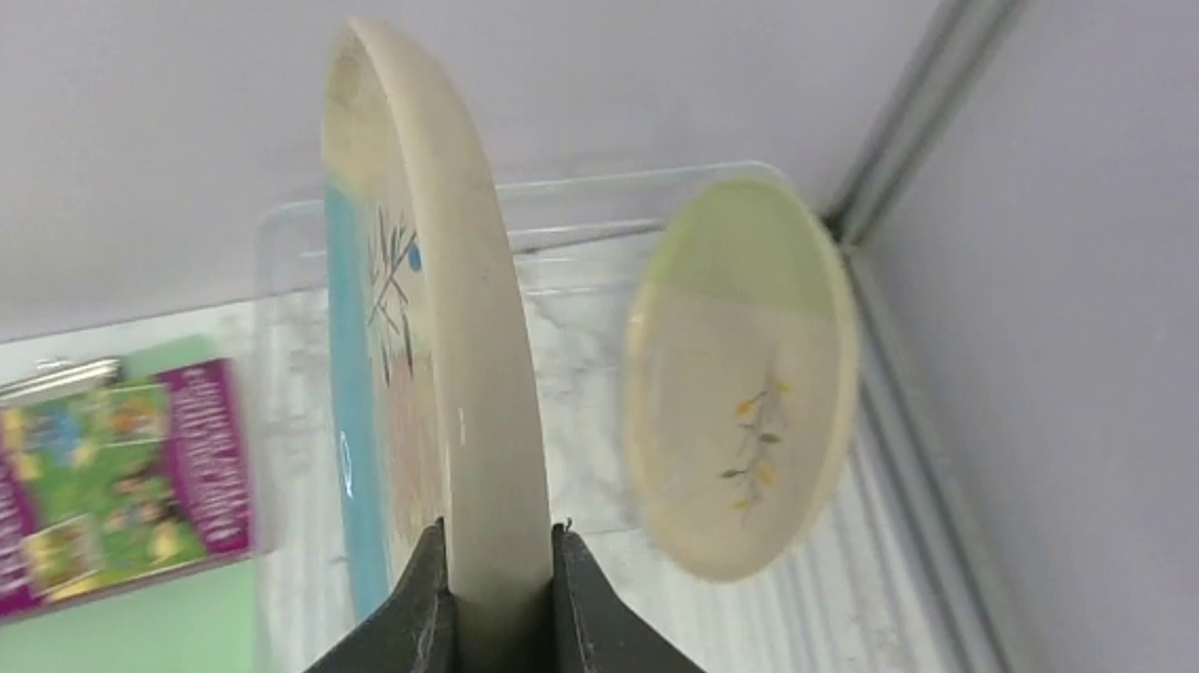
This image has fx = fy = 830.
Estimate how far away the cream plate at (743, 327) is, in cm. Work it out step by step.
True size ≈ 19.4 cm
Opposite edges: (741, 179), (741, 577)
Size in the image = 577 - 179 = 398 px
Depth = focal length × true size / size in the image = 830 × 19.4 / 398 = 40.5 cm
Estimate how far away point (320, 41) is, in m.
0.401
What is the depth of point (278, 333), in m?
0.572
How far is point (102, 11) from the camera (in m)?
0.362
